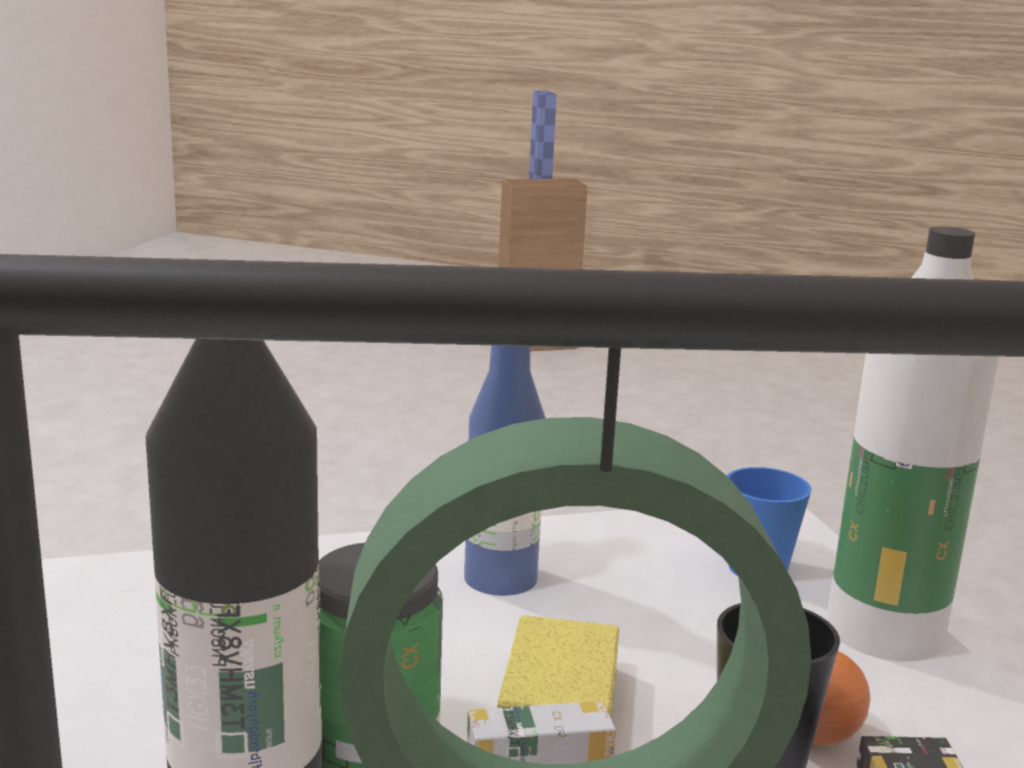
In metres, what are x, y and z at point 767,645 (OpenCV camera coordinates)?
(0.050, 0.051, 0.235)

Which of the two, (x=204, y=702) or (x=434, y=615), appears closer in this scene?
(x=204, y=702)

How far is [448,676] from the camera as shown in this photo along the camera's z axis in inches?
32.83

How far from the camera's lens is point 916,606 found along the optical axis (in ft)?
2.826

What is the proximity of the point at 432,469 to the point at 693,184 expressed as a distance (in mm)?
4022

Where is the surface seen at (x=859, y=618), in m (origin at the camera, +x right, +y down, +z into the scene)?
(0.256, 0.173, 0.880)

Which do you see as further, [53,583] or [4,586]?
[53,583]

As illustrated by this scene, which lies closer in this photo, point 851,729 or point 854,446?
point 851,729

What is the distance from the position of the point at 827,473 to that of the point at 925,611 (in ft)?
6.471

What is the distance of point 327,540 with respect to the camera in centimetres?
101.8

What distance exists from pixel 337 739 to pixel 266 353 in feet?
0.819

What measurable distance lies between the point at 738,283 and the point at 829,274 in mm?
4050

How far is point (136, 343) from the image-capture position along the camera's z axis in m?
3.474

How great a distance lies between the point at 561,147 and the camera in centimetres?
424.8

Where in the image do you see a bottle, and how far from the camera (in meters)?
[911,486], 0.832 meters

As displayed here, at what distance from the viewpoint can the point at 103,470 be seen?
2.633m

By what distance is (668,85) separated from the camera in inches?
160.19

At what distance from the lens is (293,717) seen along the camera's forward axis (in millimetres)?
655
